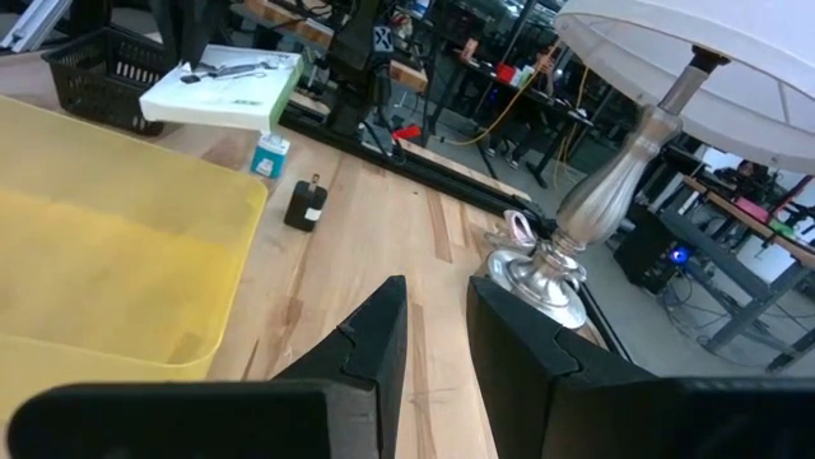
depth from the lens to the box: ~29.6 cm
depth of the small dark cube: ~40.2 cm
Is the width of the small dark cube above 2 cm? yes
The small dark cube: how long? ~5.7 cm
